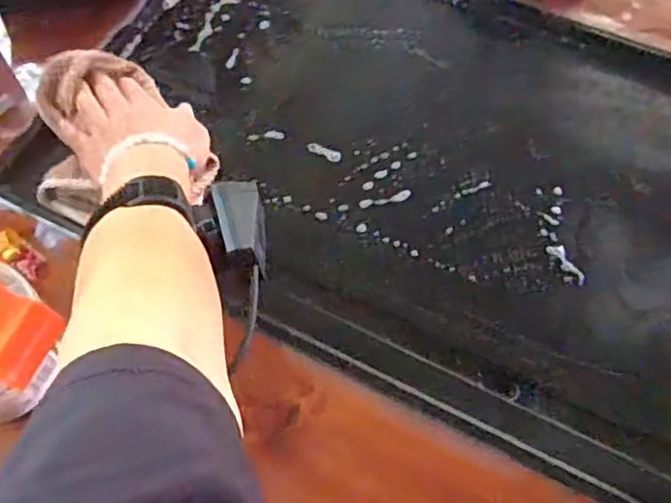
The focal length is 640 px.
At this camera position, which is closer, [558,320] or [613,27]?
[558,320]

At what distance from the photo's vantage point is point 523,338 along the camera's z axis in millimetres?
481

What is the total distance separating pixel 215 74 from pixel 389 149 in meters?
0.18

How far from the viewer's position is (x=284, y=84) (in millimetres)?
594

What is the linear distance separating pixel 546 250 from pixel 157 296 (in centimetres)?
32.6

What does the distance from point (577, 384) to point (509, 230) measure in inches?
5.18

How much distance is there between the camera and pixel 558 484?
411mm

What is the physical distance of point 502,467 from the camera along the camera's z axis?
1.368 ft

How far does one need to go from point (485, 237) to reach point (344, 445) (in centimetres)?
20.2

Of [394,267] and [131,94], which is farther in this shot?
[131,94]

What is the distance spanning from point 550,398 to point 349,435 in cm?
14.8

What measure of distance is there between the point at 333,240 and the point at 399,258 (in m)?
0.05

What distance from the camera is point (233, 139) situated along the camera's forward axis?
0.56 m

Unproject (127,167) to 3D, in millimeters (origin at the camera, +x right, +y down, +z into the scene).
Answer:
(-147, -58, 450)

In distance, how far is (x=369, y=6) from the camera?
0.65 m

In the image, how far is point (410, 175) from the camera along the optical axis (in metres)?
0.54

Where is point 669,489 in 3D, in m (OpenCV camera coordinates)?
(0.214, 0.154, 0.410)

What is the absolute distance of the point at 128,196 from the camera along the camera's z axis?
374mm

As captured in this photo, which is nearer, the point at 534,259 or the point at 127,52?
the point at 534,259

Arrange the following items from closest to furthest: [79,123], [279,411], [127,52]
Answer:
[279,411] < [79,123] < [127,52]

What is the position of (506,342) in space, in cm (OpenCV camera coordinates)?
(12.7, 7.0, 47.9)

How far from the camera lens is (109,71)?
1.896 ft

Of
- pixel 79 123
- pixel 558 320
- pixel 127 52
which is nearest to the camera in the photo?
pixel 558 320
